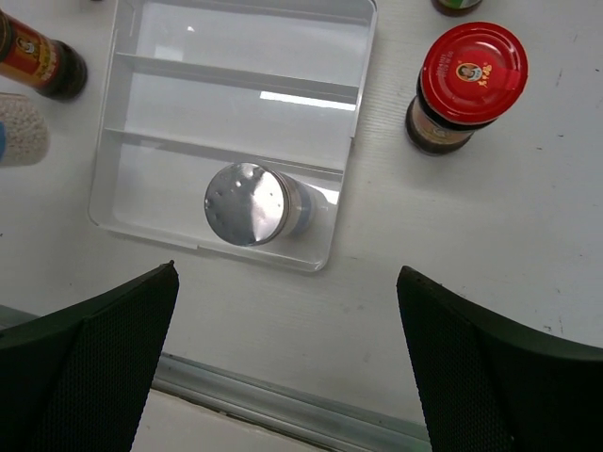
will need to grip the red lid, how wide is it
=> 0.066 m
If I drew a straight line from the red lid seen at (474, 75) to the dark jar seen at (42, 63), how long would it be?
=> 0.420 m
Please tell me the depth of the red lid as seen from the camera.
=> 0.240 m
